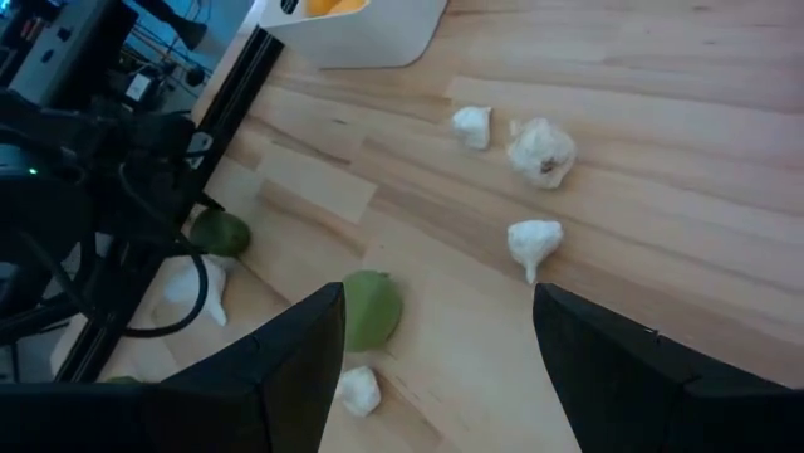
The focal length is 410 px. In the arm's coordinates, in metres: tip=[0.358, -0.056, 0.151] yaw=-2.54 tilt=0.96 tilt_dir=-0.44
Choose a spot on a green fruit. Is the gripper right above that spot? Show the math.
Green fruit: pixel (369, 308)
Going straight down, the gripper lands at: (592, 358)
Gap right in the picture ~ -0.133 m
Gap up in the picture ~ 0.039 m
Picture right, in the arm's axes = (cos(yaw), sin(yaw)) = (cos(-2.54), sin(-2.54)) = (-0.824, -0.566)
Picture up, in the arm's axes = (-sin(yaw), cos(yaw)) = (0.566, -0.824)
Move = gap right * picture right + gap up * picture up = -0.133 * (-0.824, -0.566) + 0.039 * (0.566, -0.824) = (0.132, 0.043) m
Goal = tip + move = (0.358, -0.056) + (0.132, 0.043) = (0.490, -0.013) m
Length of the move = sqrt(0.132**2 + 0.043**2) = 0.139 m
Lined up (within 0.02 m)? 0.139 >= 0.02, so no
